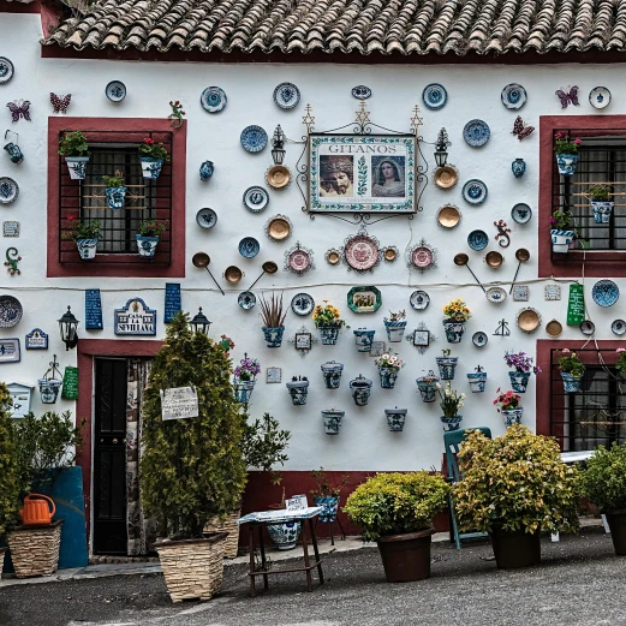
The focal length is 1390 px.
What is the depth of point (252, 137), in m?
13.984
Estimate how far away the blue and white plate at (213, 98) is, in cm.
1398.4
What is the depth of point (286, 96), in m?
13.961
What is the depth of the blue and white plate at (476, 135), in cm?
1385.2
